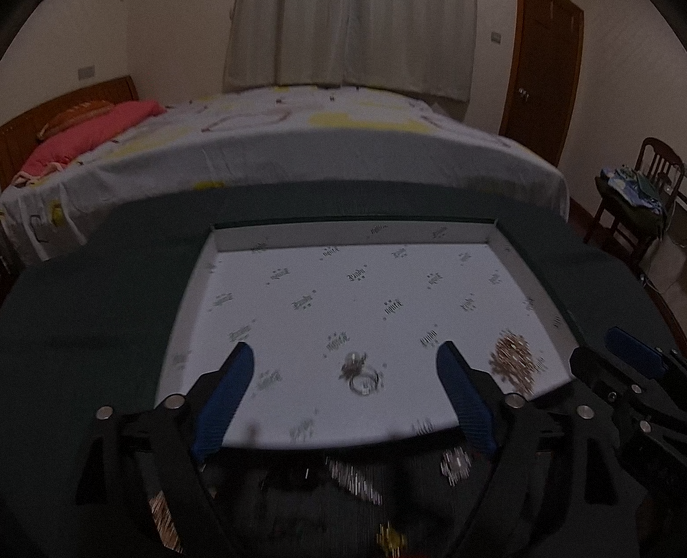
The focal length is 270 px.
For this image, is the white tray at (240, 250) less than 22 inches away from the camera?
yes

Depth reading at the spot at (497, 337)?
Somewhere near 8.2 inches.

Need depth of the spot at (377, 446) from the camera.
The camera is 5.7 inches from the spot at (377, 446).

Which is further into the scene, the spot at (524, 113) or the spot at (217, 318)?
Looks like the spot at (524, 113).

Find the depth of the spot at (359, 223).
Around 10.9 inches.

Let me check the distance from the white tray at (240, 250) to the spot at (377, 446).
My estimate is 9.1 inches.

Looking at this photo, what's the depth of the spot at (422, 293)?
Its depth is about 9.6 inches.

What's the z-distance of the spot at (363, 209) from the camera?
The camera is 15.0 inches from the spot at (363, 209).

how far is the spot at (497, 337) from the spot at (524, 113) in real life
Straight line: 91.8 inches.

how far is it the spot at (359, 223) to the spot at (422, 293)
roughly 3.8 inches

